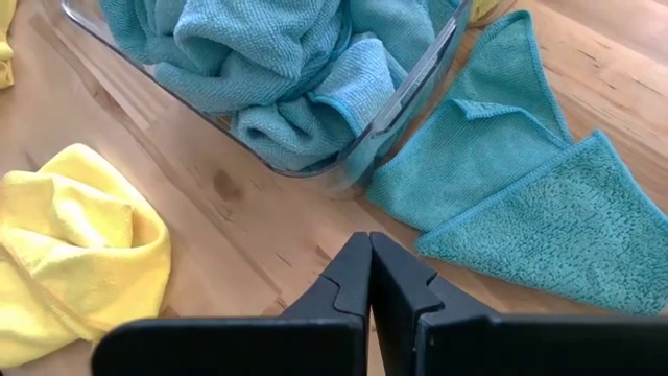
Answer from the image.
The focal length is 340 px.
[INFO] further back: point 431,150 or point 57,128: point 57,128
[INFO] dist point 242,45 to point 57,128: 29.9 centimeters
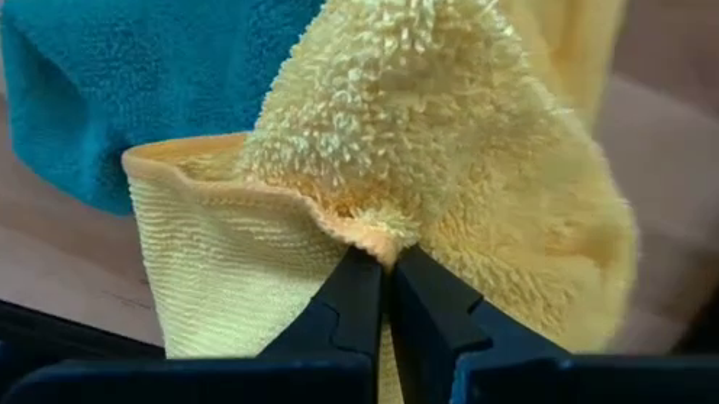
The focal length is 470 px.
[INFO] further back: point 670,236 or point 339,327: point 670,236
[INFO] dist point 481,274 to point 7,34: 16.5 centimeters
